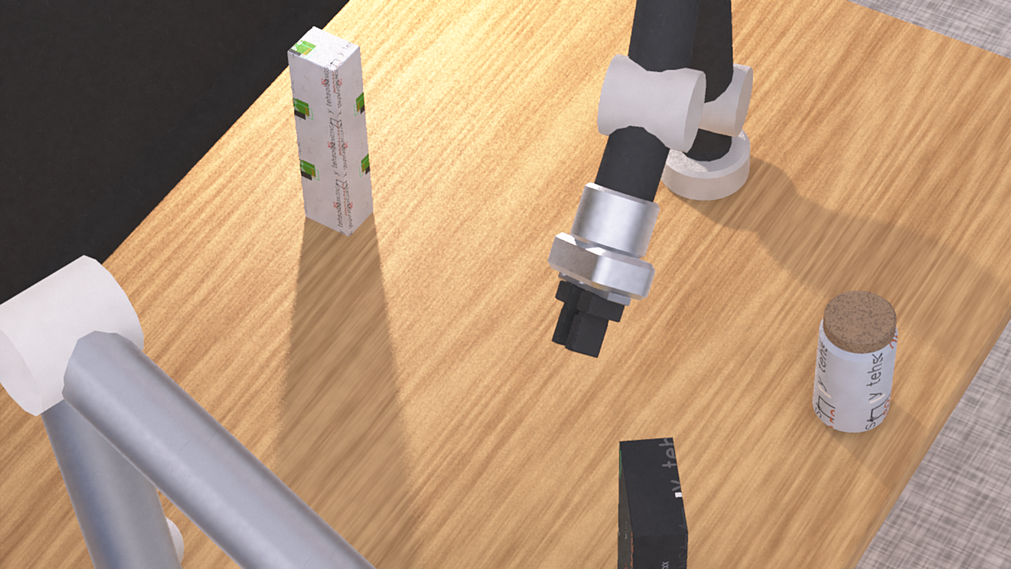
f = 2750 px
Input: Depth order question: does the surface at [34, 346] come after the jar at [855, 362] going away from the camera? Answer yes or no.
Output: no
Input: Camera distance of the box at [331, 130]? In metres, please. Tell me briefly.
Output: Along the camera's viewing axis, the box at [331, 130] is 2.29 m out.
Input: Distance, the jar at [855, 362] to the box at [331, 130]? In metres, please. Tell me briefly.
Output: A string stretched from the jar at [855, 362] to the box at [331, 130] would measure 0.48 m.
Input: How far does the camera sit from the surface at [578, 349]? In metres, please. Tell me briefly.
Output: The estimated depth of the surface at [578, 349] from the camera is 2.04 m.
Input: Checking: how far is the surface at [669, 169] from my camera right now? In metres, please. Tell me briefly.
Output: The distance between the lens and the surface at [669, 169] is 2.39 m.
